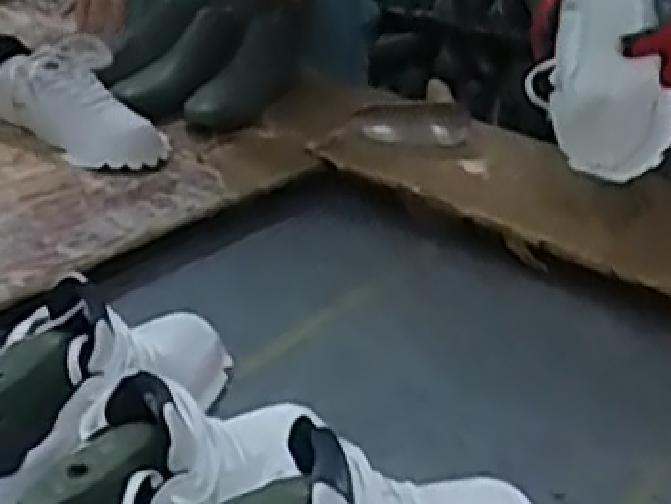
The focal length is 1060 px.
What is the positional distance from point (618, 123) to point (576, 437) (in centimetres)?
34.0

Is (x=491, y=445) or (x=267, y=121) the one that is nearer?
(x=491, y=445)

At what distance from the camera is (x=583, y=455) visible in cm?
85.7

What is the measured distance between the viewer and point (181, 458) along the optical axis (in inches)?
25.98

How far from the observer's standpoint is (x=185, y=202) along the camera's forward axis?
110.8 centimetres

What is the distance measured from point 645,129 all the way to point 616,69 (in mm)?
68

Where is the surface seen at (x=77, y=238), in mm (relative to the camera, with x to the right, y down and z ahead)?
(-247, -13, 1003)

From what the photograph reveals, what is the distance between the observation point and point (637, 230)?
111.0cm

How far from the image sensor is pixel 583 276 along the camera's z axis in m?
1.078

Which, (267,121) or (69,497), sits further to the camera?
(267,121)

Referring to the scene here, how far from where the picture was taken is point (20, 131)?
3.913 feet

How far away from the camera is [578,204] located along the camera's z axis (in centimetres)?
114.6

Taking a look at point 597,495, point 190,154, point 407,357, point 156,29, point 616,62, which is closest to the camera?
point 597,495

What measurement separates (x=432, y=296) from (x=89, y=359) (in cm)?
41.0

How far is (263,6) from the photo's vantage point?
1.369m

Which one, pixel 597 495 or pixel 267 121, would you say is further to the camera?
pixel 267 121

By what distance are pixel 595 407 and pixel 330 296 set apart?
263 millimetres

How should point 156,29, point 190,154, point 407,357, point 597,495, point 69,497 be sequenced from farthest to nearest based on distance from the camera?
point 156,29
point 190,154
point 407,357
point 597,495
point 69,497

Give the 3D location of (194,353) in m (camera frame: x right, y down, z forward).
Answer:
(-0.115, 0.083, 0.863)

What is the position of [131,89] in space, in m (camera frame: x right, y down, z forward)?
(-0.247, -0.197, 1.267)

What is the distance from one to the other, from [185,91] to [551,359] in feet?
1.988

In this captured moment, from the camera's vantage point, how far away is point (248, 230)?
1.106 meters

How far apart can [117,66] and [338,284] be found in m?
0.425
